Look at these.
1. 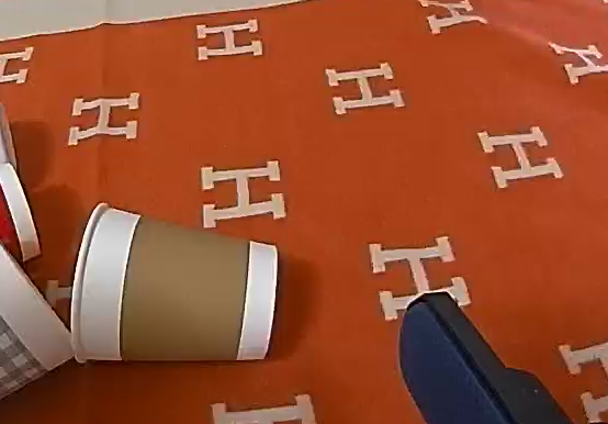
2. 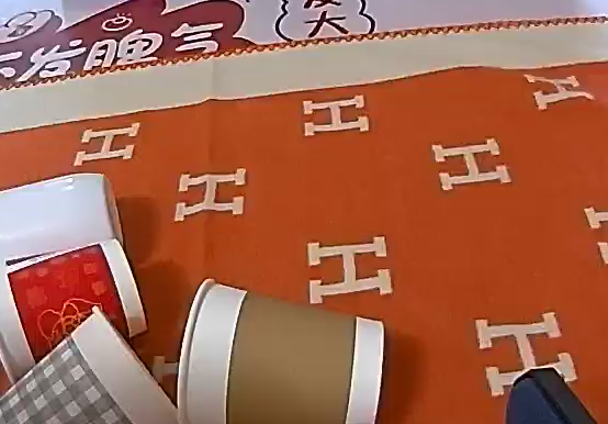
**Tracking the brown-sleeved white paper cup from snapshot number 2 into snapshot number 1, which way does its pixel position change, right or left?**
left

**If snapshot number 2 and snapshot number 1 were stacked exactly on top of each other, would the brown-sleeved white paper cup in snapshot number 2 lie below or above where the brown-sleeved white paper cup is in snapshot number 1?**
below

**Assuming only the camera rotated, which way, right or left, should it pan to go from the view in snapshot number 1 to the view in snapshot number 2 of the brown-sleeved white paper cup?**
left

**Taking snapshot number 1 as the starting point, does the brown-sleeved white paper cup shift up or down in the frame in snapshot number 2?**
down

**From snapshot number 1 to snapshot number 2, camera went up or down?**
up

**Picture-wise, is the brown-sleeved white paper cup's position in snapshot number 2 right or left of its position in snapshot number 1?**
right

